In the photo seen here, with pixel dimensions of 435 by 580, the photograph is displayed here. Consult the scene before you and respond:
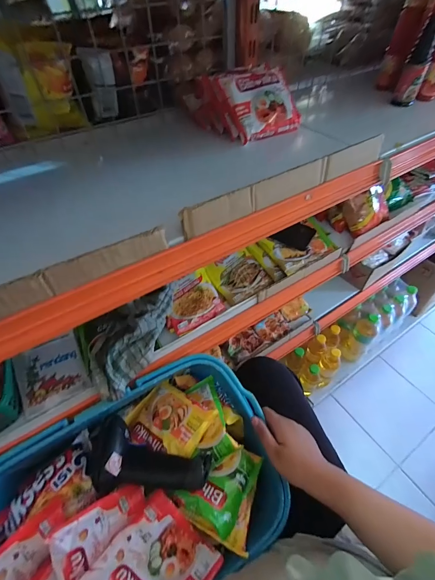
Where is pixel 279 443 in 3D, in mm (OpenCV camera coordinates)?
(89, 220, 404)

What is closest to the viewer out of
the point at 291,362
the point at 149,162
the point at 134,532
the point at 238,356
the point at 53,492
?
the point at 134,532

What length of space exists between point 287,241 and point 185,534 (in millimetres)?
500

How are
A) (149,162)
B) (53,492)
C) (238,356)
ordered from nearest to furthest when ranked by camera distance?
(53,492) < (149,162) < (238,356)

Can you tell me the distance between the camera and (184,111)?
57.3cm

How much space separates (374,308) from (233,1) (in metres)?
0.934

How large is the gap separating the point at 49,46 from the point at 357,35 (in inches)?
30.83

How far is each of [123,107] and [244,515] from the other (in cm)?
71.8

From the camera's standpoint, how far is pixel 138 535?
0.336 meters

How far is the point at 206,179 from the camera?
66.4cm

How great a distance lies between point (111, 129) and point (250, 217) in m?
0.397

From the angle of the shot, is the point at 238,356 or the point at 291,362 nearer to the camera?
the point at 238,356

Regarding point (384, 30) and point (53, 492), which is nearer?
point (53, 492)

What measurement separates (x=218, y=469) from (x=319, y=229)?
1.640 feet

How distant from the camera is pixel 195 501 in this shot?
0.369 m

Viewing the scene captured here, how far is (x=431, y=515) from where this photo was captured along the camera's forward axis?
0.880 meters

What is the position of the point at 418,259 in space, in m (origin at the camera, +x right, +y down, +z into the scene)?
(0.735, -0.110, 1.032)

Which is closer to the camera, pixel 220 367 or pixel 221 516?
pixel 221 516

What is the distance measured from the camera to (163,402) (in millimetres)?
452

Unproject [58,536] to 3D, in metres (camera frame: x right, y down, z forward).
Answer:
(-0.176, 0.274, 0.312)

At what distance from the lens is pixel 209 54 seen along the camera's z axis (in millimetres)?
562

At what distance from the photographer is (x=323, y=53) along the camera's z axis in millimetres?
810

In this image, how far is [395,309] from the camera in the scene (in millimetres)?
1001
